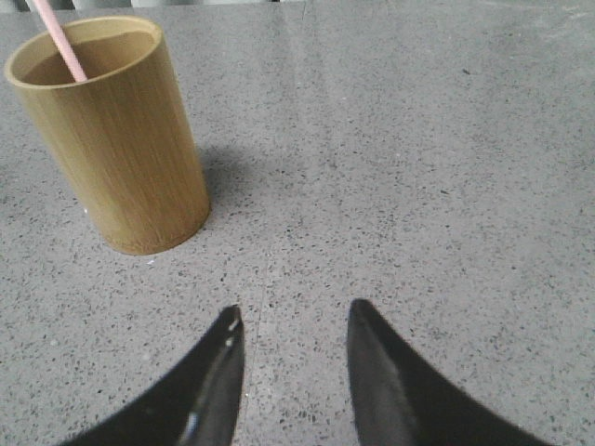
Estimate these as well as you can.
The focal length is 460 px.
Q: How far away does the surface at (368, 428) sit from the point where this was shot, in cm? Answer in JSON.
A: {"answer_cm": 9.2}
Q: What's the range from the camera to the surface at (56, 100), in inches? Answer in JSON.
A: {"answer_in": 8.7}
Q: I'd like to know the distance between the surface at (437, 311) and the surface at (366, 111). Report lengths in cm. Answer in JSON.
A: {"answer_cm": 20.7}
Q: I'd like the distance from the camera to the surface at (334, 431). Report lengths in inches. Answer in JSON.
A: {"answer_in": 8.8}
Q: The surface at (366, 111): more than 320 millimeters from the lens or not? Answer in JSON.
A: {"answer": true}
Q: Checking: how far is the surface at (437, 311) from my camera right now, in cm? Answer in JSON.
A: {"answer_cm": 26.4}
